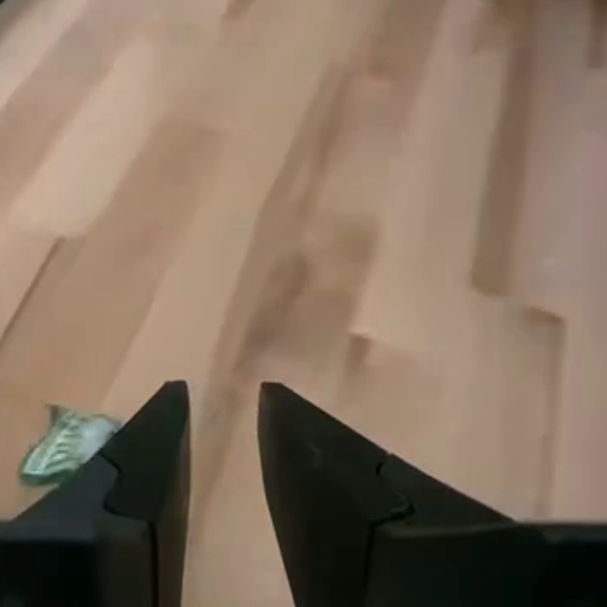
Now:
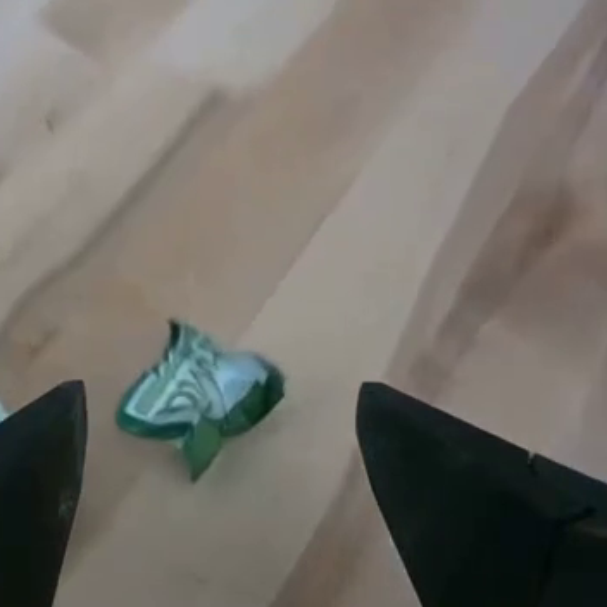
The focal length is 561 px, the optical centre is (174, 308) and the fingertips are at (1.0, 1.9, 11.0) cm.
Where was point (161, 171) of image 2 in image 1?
[28, 303]
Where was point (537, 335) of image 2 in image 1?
[296, 357]
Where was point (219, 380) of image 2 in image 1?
[87, 436]
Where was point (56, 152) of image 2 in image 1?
out of view
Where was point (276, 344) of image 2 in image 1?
[124, 403]
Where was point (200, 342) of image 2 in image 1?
[70, 415]
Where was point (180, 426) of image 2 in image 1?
[59, 473]
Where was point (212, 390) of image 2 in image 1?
[82, 444]
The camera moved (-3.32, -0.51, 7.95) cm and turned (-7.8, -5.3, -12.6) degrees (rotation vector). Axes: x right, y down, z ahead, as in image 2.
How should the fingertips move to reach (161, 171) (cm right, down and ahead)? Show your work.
Same point in image 1: (28, 303)
Lens distortion: small
Corrected for the turn = (28, 303) rotated by (7.8, 5.3, 12.6) degrees = (93, 201)
Disparity in x = 93 - 161 = -68 px
Pixels from centre = 93 - 174 = -81 px
Depth = (focal length · move right - pixels from centre · move ahead) / disparity = (561 · (-3.32) - (-81) · 7.95) / (-68) = (-1862.52 - (-643.95)) / (-68) = -1218.57 / (-68) = 17.9 cm
Right of the camera = (x - centre x) · depth / focal length = (161 - 174) · 17.9 / 561 = -0.4 cm
Down from the camera = (y - centre y) · depth / focal length = (171 - 308) · 17.9 / 561 = -4.4 cm
From the fingertips = (right, down, depth) - fingertips = (-0.4, -4.4, 17.9) - (1.0, 1.9, 11.0) = (-1.4, -6.3, 6.9) cm
If I closed now, would that point be between the fingertips? no
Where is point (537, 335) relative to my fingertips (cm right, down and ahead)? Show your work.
Same point in image 1: (296, 357)
Lens distortion: small
Corrected for the turn = (296, 357) rotated by (7.8, 5.3, 12.6) degrees = (345, 313)
Disparity in x = 345 - 537 = -192 px
Pixels from centre = 345 - 174 = 171 px
Depth = (focal length · move right - pixels from centre · move ahead) / disparity = (561 · (-3.32) - 171 · 7.95) / (-192) = (-1862.52 - 1359.45) / (-192) = -3221.97 / (-192) = 16.8 cm
Right of the camera = (x - centre x) · depth / focal length = (537 - 174) · 16.8 / 561 = 10.9 cm
Down from the camera = (y - centre y) · depth / focal length = (335 - 308) · 16.8 / 561 = 0.8 cm
From the fingertips = (right, down, depth) - fingertips = (10.9, 0.8, 16.8) - (1.0, 1.9, 11.0) = (9.9, -1.1, 5.8) cm
If I closed now, would that point be between the fingertips? no
